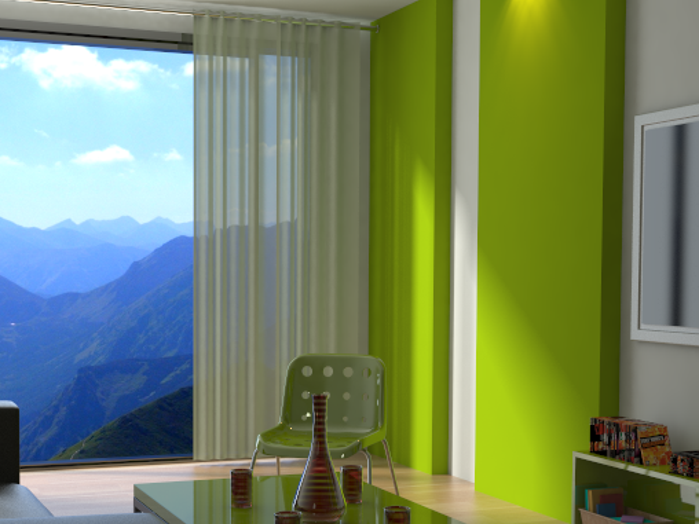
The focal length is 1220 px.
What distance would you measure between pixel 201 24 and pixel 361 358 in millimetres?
2591

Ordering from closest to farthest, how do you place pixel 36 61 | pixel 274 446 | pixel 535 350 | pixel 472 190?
pixel 274 446 < pixel 535 350 < pixel 472 190 < pixel 36 61

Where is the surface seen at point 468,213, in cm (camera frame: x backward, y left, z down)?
(-654, -63, -25)

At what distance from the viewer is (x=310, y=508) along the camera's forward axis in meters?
3.63

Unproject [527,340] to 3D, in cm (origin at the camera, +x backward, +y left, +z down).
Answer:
(-576, -84, 37)

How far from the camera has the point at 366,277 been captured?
751cm

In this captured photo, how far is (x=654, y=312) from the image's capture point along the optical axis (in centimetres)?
498

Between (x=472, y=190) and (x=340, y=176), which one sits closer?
(x=472, y=190)

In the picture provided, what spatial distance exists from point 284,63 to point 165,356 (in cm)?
643

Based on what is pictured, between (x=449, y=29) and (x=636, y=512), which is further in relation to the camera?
(x=449, y=29)

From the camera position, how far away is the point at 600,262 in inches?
205

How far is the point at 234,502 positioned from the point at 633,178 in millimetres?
2262

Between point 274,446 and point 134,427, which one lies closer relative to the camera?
point 274,446

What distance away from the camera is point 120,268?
42.6 feet

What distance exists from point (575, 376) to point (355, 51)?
2.80m

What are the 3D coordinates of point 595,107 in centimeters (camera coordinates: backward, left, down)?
(-528, -105, -66)

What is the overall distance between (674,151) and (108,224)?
8.95 m

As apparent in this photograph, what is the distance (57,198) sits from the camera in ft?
42.2

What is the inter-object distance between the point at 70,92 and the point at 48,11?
625 cm

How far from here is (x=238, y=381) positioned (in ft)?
23.1

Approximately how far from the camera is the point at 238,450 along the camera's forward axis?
704 cm

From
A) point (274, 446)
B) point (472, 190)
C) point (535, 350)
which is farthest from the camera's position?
point (472, 190)

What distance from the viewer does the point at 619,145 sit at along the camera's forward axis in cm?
525
